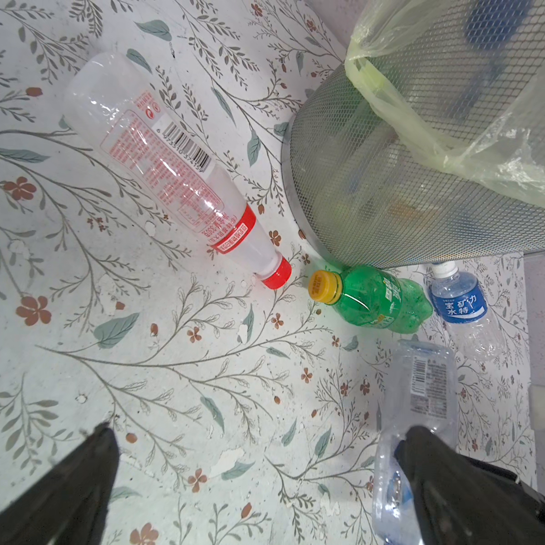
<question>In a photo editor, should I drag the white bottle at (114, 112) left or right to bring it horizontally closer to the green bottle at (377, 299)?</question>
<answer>Right</answer>
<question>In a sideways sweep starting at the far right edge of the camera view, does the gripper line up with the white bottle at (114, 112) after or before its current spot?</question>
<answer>After</answer>
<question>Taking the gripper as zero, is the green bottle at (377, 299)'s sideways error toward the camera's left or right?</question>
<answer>Right</answer>
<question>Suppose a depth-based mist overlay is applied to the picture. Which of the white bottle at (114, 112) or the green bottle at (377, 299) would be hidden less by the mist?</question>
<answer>The white bottle</answer>
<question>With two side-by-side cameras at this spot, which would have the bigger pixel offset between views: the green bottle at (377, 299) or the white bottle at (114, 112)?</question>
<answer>The white bottle</answer>
